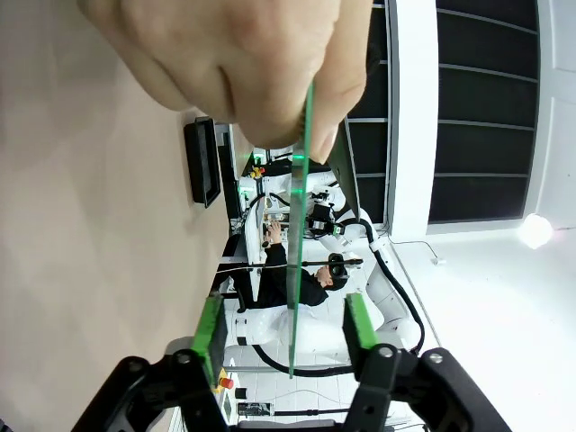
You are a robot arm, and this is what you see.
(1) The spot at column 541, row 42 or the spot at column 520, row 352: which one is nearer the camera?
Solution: The spot at column 520, row 352.
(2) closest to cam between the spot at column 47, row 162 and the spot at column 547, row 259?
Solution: The spot at column 47, row 162.
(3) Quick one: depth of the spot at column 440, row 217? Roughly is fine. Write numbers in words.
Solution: Seventeen feet.
